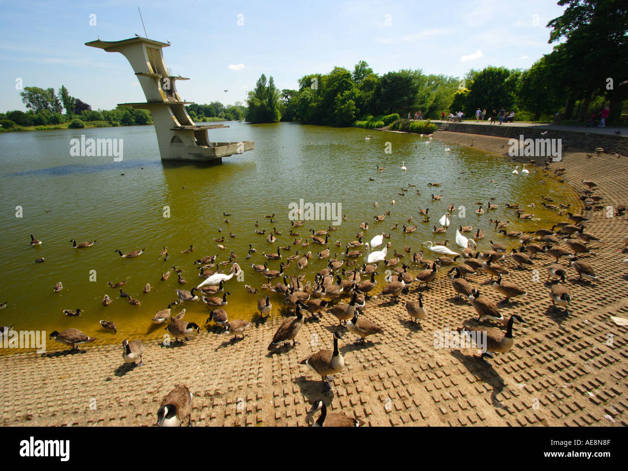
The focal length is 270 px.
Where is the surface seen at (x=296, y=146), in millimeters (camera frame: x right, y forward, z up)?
(-4085, 61133, 20391)

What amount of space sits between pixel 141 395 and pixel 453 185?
3096 centimetres

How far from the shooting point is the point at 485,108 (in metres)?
64.3

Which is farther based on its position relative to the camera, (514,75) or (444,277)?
(514,75)

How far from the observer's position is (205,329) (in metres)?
11.5

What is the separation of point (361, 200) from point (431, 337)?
1785cm

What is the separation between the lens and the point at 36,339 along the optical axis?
36.9ft

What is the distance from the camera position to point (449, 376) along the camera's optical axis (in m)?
7.40

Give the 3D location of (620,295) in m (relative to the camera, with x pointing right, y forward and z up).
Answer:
(12.13, 10.52, -2.35)

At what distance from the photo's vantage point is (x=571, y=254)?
45.3ft

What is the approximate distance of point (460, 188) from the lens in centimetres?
2790

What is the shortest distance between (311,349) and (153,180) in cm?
3534

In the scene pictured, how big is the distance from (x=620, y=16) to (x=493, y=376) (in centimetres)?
4820

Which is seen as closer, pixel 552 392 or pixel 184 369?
pixel 552 392

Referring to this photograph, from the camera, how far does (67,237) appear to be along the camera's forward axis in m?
20.2

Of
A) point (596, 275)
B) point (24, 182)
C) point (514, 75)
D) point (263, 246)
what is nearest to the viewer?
point (596, 275)

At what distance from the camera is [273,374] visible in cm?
795

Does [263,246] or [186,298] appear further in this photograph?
[263,246]

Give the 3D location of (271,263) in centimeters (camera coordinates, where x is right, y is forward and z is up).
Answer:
(-258, 1625, -167)

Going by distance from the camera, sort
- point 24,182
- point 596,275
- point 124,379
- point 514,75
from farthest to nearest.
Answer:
point 514,75 → point 24,182 → point 596,275 → point 124,379

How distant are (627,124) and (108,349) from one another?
190 feet

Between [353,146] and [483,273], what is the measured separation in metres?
48.4

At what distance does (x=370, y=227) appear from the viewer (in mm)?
20201
